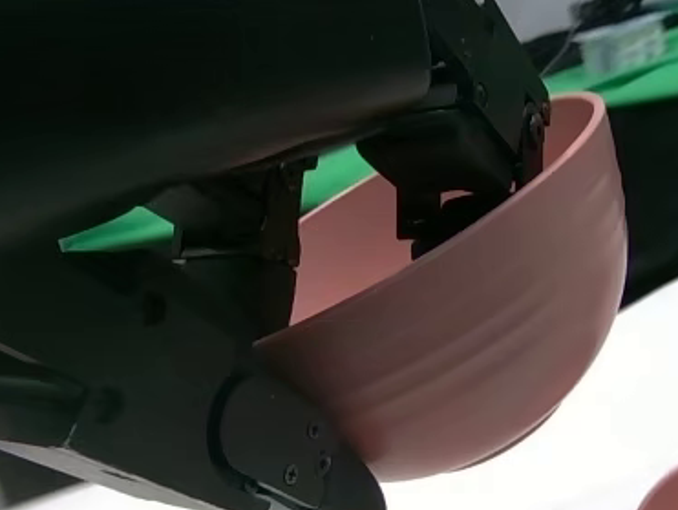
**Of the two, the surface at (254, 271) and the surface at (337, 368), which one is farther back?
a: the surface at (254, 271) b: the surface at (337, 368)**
a

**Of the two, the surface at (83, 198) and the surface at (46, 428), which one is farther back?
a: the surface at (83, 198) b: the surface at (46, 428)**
b

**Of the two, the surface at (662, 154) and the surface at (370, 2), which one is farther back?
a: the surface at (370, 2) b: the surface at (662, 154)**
b

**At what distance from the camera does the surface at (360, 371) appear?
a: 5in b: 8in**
a

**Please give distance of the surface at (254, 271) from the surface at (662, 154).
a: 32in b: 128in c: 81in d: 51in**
a

